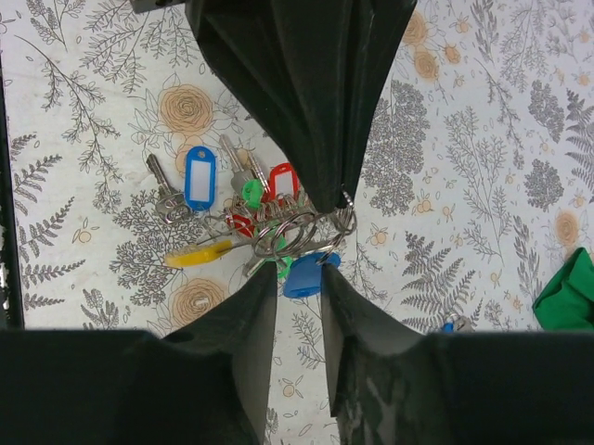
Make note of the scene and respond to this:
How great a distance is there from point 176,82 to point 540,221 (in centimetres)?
39.4

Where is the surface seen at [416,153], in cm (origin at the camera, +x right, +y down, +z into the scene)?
(11.0, -7.0, 34.5)

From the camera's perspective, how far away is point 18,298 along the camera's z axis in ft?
0.74

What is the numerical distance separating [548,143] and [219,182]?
378 millimetres

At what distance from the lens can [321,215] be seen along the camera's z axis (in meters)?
0.14

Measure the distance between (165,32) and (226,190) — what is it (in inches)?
5.00

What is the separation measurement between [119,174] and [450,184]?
0.29 metres

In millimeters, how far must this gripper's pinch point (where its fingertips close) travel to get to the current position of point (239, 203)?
141

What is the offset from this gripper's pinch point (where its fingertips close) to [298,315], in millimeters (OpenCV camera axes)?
(-1, 53, 142)

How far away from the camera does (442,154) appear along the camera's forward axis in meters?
0.36

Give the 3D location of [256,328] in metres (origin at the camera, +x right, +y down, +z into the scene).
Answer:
(-0.011, 0.026, 0.091)

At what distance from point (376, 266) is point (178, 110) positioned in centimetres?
20.5

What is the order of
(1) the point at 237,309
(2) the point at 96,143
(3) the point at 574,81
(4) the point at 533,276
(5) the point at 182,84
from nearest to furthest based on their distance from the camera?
1. (1) the point at 237,309
2. (2) the point at 96,143
3. (5) the point at 182,84
4. (4) the point at 533,276
5. (3) the point at 574,81

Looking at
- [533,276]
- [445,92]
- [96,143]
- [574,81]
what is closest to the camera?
[96,143]

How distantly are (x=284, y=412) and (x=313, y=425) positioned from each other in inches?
1.09

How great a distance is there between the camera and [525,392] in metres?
0.03

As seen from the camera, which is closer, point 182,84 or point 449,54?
point 182,84

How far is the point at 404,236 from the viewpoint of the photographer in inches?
13.08

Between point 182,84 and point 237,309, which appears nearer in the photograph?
point 237,309

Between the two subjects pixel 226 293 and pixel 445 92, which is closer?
pixel 226 293

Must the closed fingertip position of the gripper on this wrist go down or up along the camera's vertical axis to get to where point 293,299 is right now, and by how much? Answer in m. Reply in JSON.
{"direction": "down", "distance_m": 0.040}

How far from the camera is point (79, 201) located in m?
0.24

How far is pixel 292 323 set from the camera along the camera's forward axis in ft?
0.95

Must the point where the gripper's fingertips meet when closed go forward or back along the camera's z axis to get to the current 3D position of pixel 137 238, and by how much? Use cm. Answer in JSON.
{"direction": "forward", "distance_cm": 10.4}

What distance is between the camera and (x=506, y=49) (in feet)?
1.31

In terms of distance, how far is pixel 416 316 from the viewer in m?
0.33

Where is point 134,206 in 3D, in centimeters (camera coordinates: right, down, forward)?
(-11.7, -1.4, 25.4)
